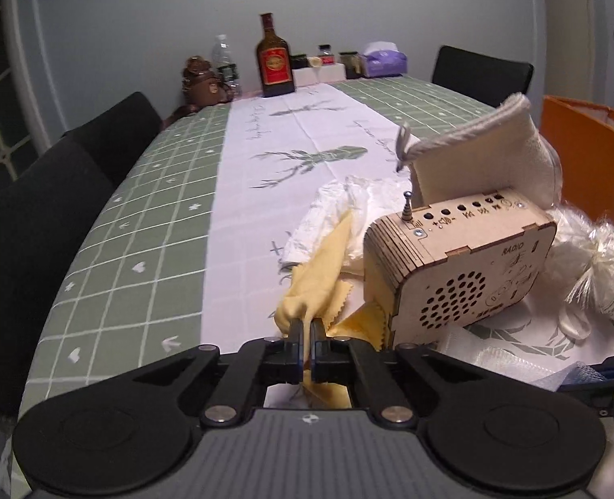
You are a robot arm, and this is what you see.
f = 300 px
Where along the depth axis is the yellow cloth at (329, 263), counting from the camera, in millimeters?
179 millimeters
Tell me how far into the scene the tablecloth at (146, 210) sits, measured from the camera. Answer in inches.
13.8 inches
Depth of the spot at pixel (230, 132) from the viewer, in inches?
21.4 inches
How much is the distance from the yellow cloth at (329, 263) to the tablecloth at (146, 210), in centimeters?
28.5 centimeters
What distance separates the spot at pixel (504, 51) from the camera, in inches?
35.5 inches
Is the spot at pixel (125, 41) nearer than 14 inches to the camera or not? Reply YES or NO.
NO
